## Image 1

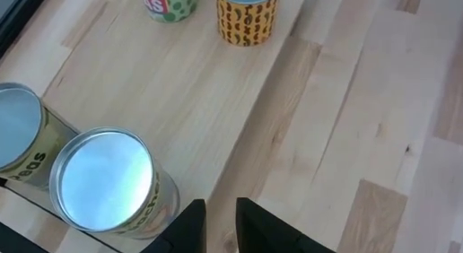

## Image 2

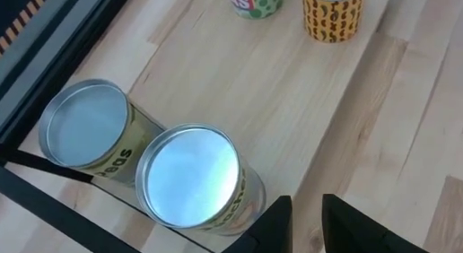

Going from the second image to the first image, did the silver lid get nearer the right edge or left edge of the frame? left edge
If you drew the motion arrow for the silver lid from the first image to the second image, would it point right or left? right
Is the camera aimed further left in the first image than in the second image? no
